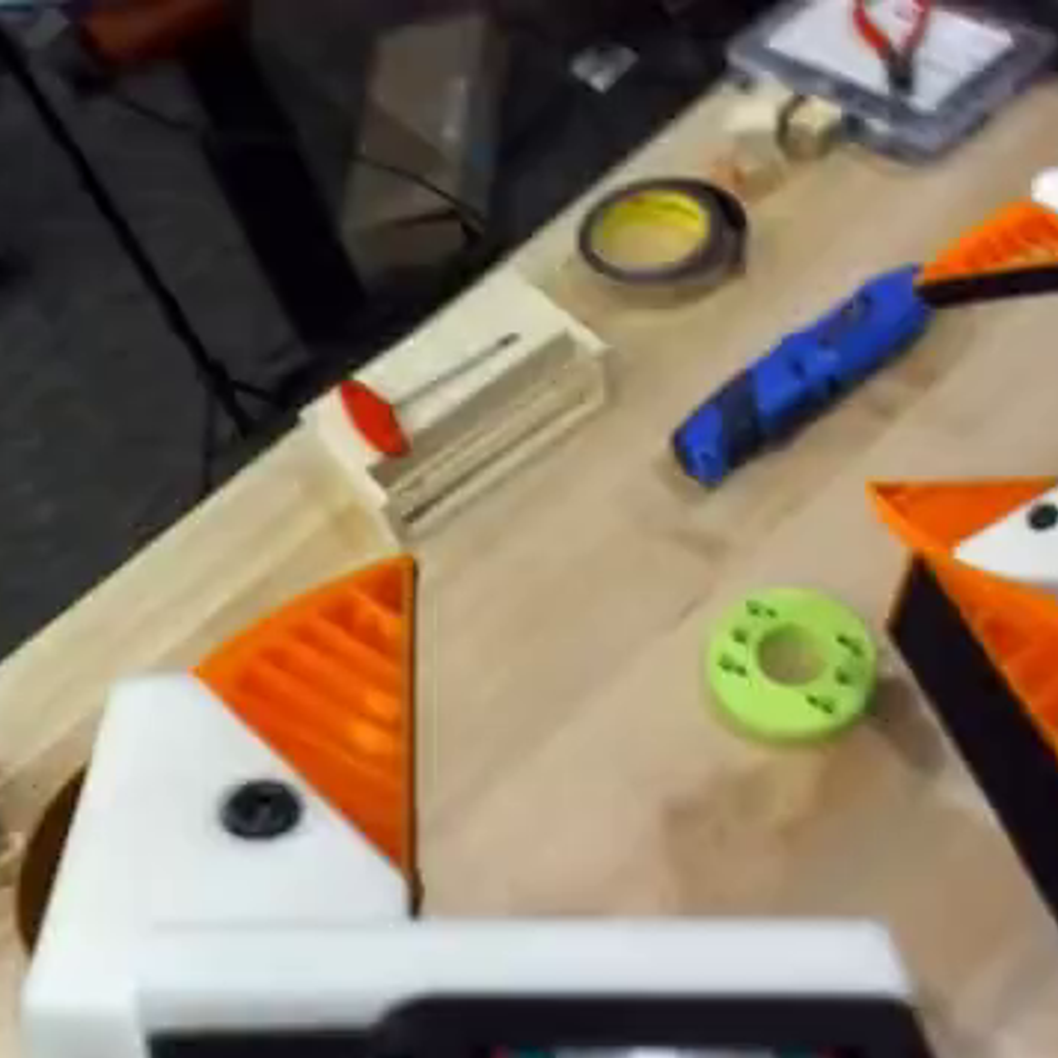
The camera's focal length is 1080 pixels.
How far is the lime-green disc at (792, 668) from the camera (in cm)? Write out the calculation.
Physical span ≈ 8.7 cm
Edge pixels: (792, 589), (792, 741)
Span in pixels = 741 - 589 = 152 px
Distance from the camera = focal length × physical span / span in pixels = 1080 × 8.7 / 152 = 61.8 cm
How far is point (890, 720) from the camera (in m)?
0.577
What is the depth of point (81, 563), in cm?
201.0
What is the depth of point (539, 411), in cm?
73.5
